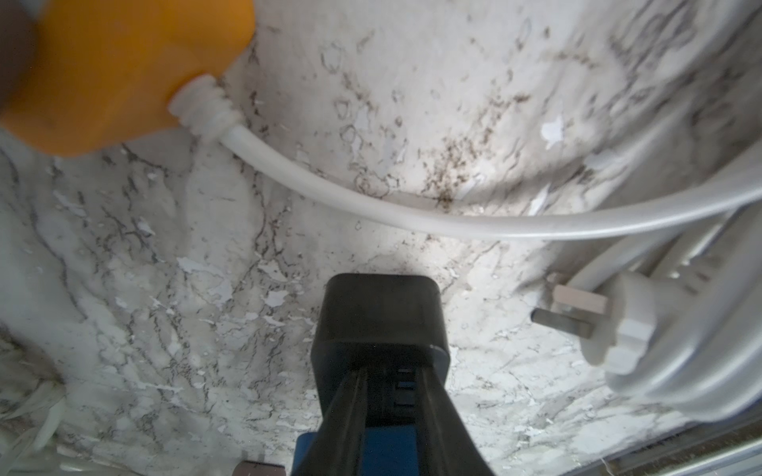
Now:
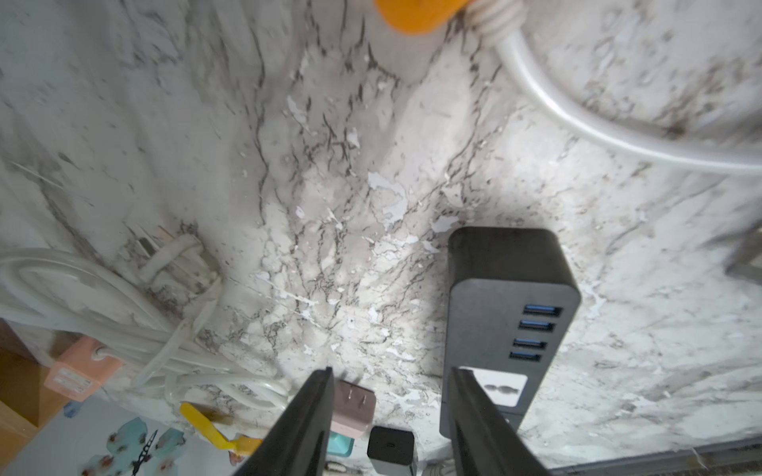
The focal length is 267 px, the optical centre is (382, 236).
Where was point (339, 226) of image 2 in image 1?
[170, 311]
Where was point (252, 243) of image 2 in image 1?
[81, 339]
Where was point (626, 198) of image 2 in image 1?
[432, 259]
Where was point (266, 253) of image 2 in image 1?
[102, 347]
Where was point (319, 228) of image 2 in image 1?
[150, 316]
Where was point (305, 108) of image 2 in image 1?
[79, 201]
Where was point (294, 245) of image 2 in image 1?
[130, 335]
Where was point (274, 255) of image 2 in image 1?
[112, 348]
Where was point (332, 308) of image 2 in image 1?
[201, 391]
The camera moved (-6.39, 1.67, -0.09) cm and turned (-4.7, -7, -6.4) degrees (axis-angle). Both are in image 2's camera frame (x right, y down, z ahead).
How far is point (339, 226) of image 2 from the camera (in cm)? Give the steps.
Match in image 1: (170, 311)
Lens distortion: small
Without the rotation = (170, 311) rotated by (4.7, 7, 6.4) degrees = (216, 263)
Shift in x = 216 - 339 = -123 px
Pixels from centre = 216 - 382 = -166 px
Depth = (focal length * move right - pixels from centre * move ahead) / shift = (267 * (-6.39) - (-166) * (-0.09)) / (-123) = (-1706.13 - 14.94) / (-123) = -1721.07 / (-123) = 14.0 cm
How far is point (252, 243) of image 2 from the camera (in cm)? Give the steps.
Match in image 1: (81, 339)
Lens distortion: small
Without the rotation = (81, 339) rotated by (4.7, 7, 6.4) degrees = (145, 277)
Shift in x = 145 - 252 = -107 px
Pixels from centre = 145 - 382 = -237 px
Depth = (focal length * move right - pixels from centre * move ahead) / shift = (267 * (-6.39) - (-237) * (-0.09)) / (-107) = (-1706.13 - 21.33) / (-107) = -1727.46 / (-107) = 16.1 cm
